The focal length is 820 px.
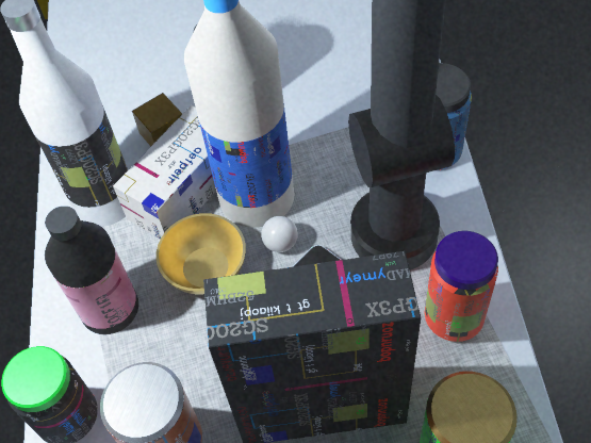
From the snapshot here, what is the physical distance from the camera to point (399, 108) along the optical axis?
0.693 meters

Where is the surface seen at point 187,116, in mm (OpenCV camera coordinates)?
(-124, -120, 940)

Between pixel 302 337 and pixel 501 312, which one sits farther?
pixel 501 312

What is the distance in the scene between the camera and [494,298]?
0.865 meters

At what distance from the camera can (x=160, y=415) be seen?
0.702 metres

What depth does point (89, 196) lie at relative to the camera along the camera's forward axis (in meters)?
0.895

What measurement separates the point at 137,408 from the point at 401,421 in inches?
9.98

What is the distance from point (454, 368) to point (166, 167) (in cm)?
37.2

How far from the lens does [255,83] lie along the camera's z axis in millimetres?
743

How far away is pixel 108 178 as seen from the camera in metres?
0.887

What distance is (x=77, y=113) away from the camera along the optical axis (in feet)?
2.606

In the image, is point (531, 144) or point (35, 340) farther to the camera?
point (531, 144)

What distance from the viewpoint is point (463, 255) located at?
75.3 centimetres

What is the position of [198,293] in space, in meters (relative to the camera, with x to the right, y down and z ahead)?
(-0.101, 0.075, 0.855)

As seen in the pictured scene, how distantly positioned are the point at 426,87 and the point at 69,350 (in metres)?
0.463

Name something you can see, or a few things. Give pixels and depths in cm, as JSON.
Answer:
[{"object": "box", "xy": [315, 346], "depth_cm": 62.7}, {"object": "ball", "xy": [279, 233], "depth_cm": 88.1}, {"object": "can", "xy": [151, 419], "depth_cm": 70.1}, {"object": "bottle", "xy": [89, 272], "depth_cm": 76.9}]

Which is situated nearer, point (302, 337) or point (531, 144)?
point (302, 337)

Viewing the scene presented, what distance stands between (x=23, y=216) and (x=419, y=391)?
1380 mm
